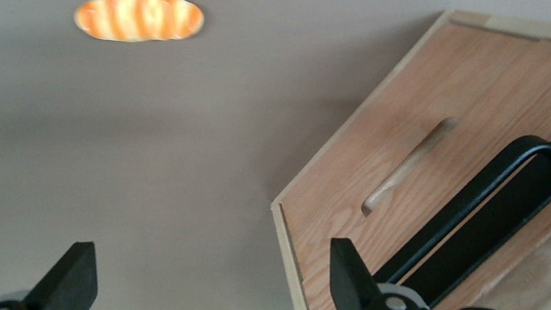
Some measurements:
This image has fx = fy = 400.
Question: how much further does the gripper need to advance to be level with the handle at (x=483, y=207)
Options: 66 millimeters | 45 millimeters | 97 millimeters
Answer: 97 millimeters

Question: How far in front of the end effector tip, along its axis, is the slot cut-out at (x=411, y=166)?
Options: 186 millimeters | 91 millimeters | 22 millimeters | 44 millimeters
Answer: 186 millimeters

Question: I need to center on the slot cut-out at (x=411, y=166). Shift left or right?
Options: right | left
Answer: right

Question: gripper to the handle at (x=483, y=207): go left or go right?
Options: right | left
Answer: right

